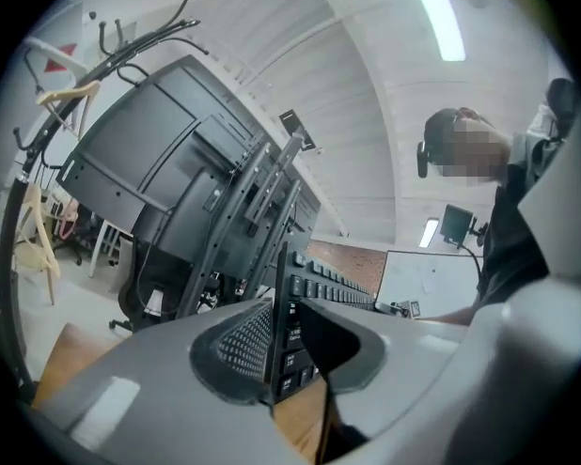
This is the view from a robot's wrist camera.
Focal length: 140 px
Give me the direct distance from the spot at (316, 181) to the spot at (210, 188). Give it in centimetres. Number only. 271.3
How much depth separates the spot at (318, 333) from the spot at (316, 181)? Give it in centimetres. Number only. 276.5
Check whether the spot at (302, 226) lies at a greater depth than the spot at (210, 188). Reply YES or NO. YES.
Farther one, the spot at (296, 182) or the spot at (399, 208)? spot at (399, 208)
Estimate how far the spot at (270, 278) lies from the spot at (399, 208) in the physical scene. Give it in centimetres. Number only. 262.6
What is the Euclidean distance between the spot at (296, 182) and the spot at (318, 333)? Give it in centimetres. Number only. 61.1
Give the depth of the spot at (270, 278) relative to the camera. Give it in centimetres. Number only. 68.4
